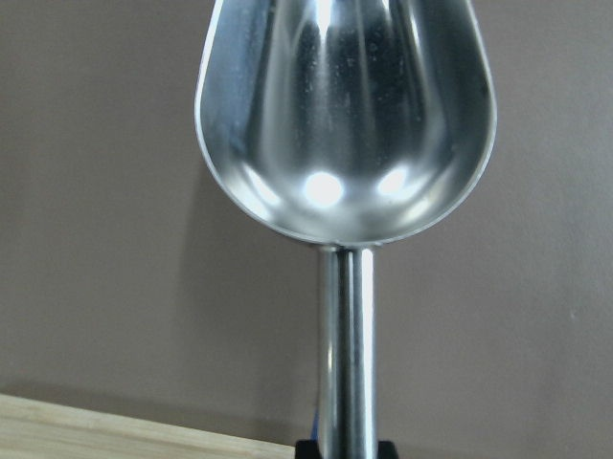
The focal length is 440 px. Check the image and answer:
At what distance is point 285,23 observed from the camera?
0.532 feet

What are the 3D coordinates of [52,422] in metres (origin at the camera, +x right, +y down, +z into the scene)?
(-0.127, 0.096, 0.219)

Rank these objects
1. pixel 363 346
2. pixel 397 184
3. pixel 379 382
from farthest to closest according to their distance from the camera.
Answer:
pixel 379 382 → pixel 397 184 → pixel 363 346

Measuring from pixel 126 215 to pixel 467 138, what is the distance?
0.578 feet

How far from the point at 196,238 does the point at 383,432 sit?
144 millimetres

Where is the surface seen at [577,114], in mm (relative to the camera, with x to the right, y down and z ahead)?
(147, -62, 241)

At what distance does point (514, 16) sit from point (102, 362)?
0.957 ft

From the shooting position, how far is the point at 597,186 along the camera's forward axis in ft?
0.79

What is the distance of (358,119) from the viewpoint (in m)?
0.16

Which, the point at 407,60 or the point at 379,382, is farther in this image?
the point at 379,382

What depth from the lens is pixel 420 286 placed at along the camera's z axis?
0.781ft

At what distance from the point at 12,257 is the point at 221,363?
126 millimetres

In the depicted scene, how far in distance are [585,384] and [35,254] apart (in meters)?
0.30

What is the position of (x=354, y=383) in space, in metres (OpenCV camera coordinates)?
(0.012, 0.041, 0.115)

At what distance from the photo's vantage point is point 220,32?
15.0 cm

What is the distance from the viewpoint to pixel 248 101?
15.3cm

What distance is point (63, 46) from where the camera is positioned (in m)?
0.24

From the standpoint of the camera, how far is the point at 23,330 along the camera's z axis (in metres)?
0.24

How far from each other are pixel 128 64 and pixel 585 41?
0.821 feet

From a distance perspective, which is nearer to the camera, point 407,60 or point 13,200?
point 407,60

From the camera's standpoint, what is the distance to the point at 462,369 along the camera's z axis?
237 mm

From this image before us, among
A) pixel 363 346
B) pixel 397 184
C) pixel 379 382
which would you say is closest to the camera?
pixel 363 346

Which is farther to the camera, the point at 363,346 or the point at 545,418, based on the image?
the point at 545,418
